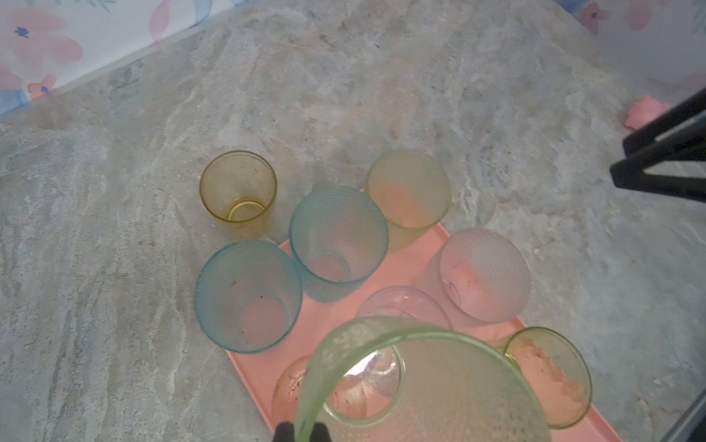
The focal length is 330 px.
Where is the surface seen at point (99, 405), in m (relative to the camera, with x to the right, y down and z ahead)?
(-0.246, 0.166, 0.278)

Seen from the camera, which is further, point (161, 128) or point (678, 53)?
point (678, 53)

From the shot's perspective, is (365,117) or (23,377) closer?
(23,377)

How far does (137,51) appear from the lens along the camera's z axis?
0.463 m

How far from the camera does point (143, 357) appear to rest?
30.2 centimetres

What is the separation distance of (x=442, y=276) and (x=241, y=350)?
16.9 cm

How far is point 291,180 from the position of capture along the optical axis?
0.412m

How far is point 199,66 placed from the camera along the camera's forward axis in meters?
0.457

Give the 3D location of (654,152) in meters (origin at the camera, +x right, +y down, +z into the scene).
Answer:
(0.172, -0.036, 0.224)

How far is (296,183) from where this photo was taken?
41.2cm

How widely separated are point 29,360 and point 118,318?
8.9 centimetres

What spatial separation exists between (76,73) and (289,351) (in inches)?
18.29

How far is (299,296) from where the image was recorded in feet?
0.782

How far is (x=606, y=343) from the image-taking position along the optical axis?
1.303 ft

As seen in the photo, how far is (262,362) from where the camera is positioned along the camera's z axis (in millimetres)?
318

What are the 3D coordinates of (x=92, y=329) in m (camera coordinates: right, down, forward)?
(-0.271, 0.105, 0.303)

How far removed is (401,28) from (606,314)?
1.475ft

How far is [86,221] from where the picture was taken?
34.5 cm

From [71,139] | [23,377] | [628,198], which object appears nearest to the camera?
[23,377]

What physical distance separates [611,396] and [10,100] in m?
0.790

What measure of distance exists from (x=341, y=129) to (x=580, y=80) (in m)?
0.366

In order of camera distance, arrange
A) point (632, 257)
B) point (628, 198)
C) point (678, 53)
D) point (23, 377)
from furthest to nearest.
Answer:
point (678, 53), point (628, 198), point (632, 257), point (23, 377)

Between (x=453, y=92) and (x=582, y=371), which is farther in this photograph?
(x=453, y=92)
